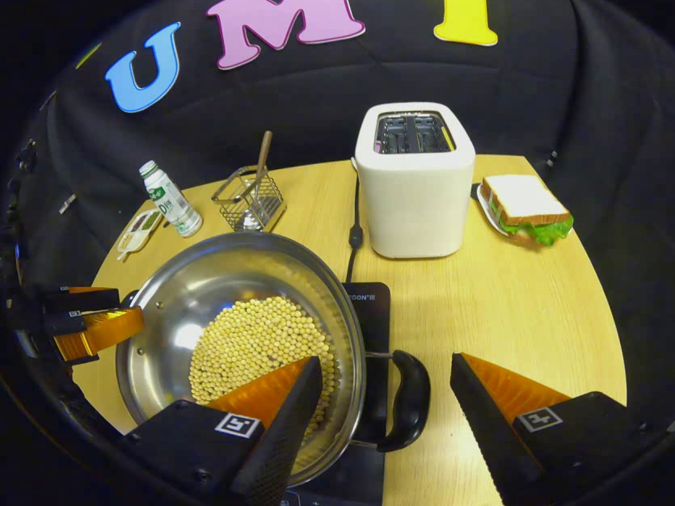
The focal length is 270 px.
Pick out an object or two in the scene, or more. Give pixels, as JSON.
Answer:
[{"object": "cooktop", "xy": [357, 469]}]

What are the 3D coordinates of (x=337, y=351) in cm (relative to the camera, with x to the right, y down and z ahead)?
(-0.3, 9.3, 20.4)

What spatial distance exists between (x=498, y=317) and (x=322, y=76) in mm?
646

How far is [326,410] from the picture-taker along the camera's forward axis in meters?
0.17

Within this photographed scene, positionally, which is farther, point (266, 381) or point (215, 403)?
point (266, 381)

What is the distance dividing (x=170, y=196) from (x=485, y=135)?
778mm

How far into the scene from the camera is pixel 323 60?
44.4 centimetres

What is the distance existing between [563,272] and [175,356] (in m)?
0.49

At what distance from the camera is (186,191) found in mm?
683

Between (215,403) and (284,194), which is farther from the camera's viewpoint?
(284,194)

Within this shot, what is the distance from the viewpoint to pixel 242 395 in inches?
3.92

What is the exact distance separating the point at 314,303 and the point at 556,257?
317 millimetres

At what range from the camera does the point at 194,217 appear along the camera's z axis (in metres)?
0.51

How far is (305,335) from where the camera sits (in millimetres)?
232

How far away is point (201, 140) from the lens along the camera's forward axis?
0.64 m

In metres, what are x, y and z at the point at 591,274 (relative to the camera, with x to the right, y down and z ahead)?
(0.331, 0.036, 0.221)

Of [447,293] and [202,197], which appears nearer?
[447,293]

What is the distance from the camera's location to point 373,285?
26.6 centimetres
